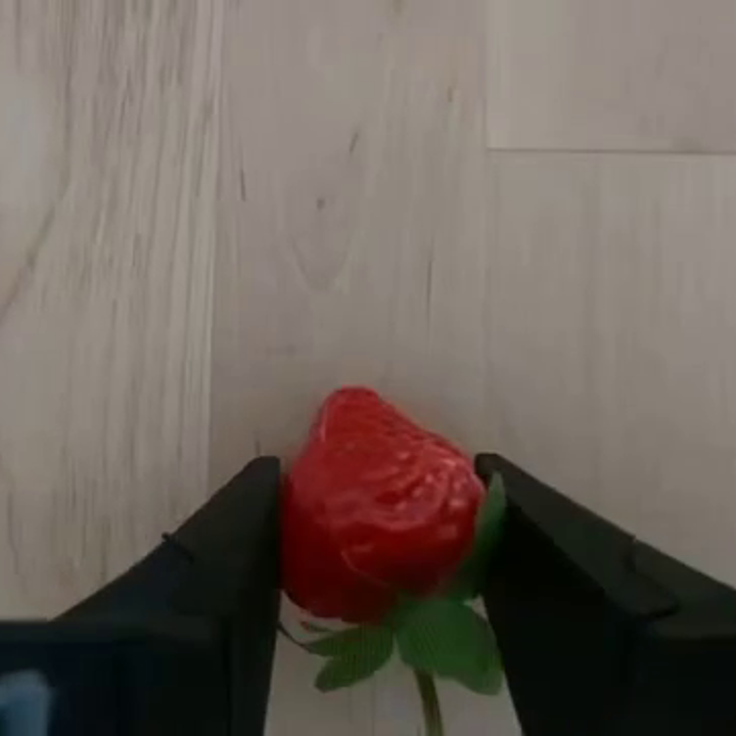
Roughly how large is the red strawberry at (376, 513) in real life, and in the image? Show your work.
Actual span: about 3.0 cm
Edges: (326, 616), (420, 427)
Span in the image = sqrt((420 - 326)^2 + (616 - 427)^2) = 211 px
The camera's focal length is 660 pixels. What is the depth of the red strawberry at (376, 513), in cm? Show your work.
Distance from the camera = focal length * actual span / span in the image = 660 * 3.0 / 211 = 9.4 cm
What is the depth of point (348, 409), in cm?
10.2
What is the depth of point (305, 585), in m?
0.090
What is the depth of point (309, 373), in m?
0.123
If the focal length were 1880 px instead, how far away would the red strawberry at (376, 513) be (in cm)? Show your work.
Distance from the camera = focal length * actual span / span in the image = 1880 * 3.0 / 211 = 26.7 cm
